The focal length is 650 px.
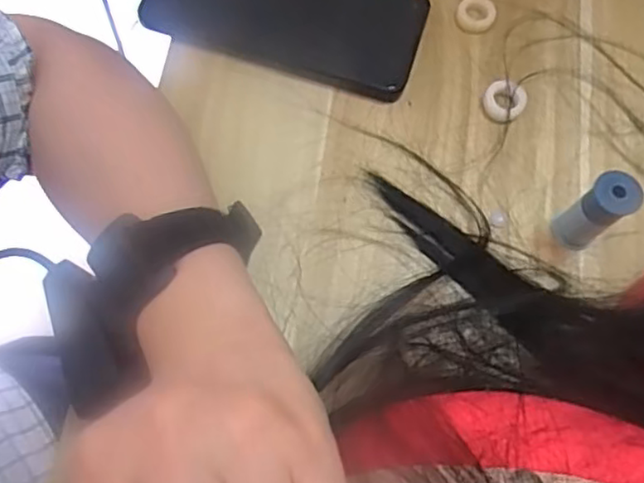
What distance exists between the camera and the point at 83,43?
0.336 metres

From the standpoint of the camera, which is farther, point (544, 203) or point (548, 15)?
point (548, 15)

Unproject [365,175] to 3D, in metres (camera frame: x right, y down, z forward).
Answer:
(0.023, -0.036, 0.353)

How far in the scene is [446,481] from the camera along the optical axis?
0.205m

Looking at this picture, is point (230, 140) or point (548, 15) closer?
point (230, 140)

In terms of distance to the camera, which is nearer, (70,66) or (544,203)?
(70,66)

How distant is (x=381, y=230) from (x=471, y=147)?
0.071m

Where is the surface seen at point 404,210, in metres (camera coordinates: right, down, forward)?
(0.044, -0.016, 0.348)

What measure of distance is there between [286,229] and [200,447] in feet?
0.608

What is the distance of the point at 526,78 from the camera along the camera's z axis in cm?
37.6

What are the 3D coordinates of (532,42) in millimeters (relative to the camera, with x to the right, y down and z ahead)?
(124, -117, 388)

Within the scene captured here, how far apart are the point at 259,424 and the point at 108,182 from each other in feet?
0.605

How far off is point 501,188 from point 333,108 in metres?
0.102

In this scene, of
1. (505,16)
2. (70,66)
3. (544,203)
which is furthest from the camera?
(505,16)

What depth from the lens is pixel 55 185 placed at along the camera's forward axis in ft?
1.023

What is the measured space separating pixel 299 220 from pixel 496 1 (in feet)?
0.612

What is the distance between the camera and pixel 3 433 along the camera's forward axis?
46.0cm

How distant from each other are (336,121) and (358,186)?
42 mm

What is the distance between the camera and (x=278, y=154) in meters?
0.354

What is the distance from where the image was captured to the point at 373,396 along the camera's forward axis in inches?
10.64

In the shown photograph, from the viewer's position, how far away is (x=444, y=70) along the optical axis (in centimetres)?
38.2

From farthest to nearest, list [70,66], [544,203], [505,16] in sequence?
1. [505,16]
2. [544,203]
3. [70,66]

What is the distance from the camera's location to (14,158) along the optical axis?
0.310 meters
